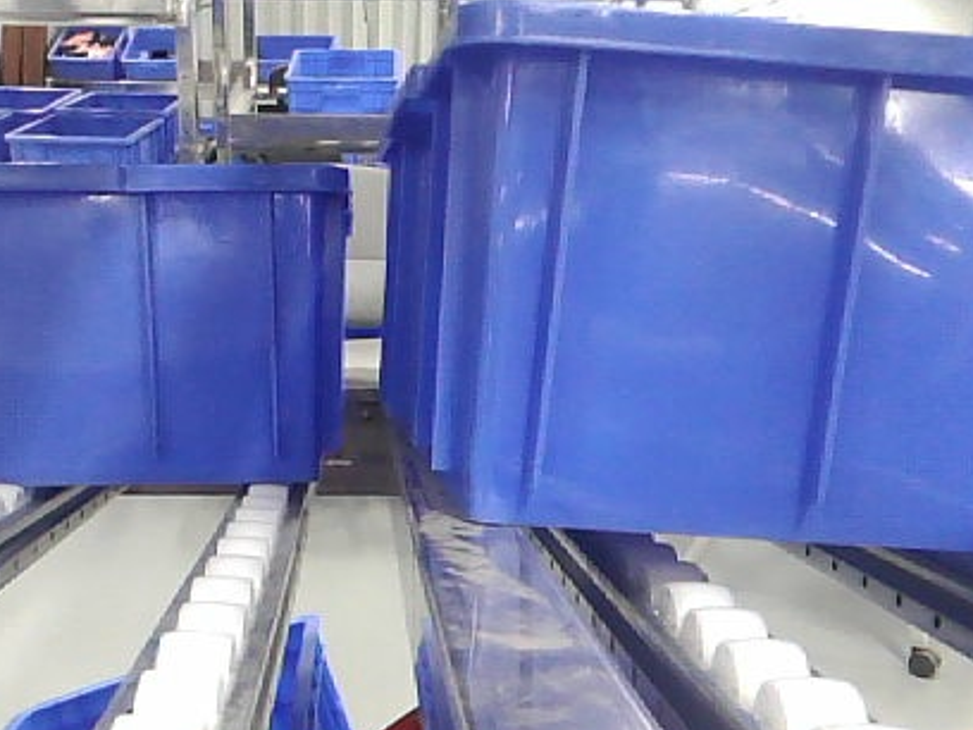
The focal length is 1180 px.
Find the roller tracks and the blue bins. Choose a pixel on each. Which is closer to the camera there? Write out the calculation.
Roller tracks: at (795, 697), depth ≈ 31.8 cm
Blue bins: at (34, 320), depth ≈ 61.5 cm
Depths: 31.8 < 61.5
Answer: roller tracks
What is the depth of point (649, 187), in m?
0.400
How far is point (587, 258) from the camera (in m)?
0.408
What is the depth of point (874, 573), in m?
0.491
